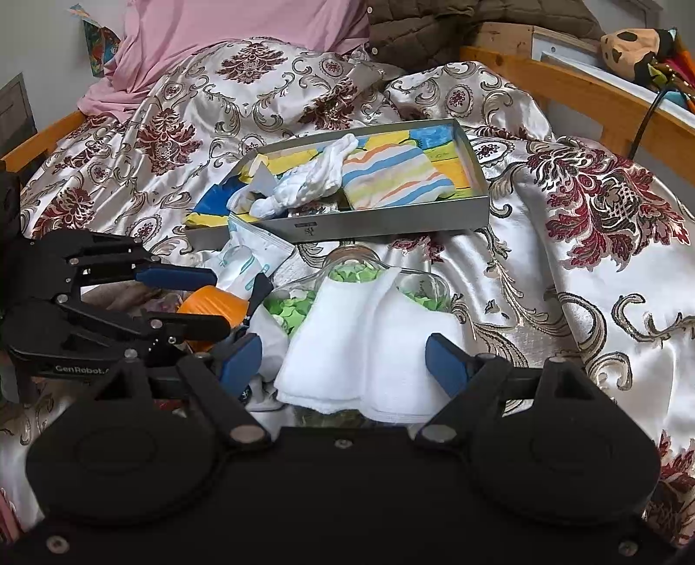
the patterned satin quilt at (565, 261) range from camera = 20.9 centimetres.
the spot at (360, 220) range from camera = 28.9 centimetres.
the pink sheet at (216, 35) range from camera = 81.1 centimetres.
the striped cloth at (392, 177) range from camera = 32.0 centimetres.
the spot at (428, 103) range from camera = 52.7 centimetres.
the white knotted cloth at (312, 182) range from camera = 30.3 centimetres.
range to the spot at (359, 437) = 5.7 centimetres.
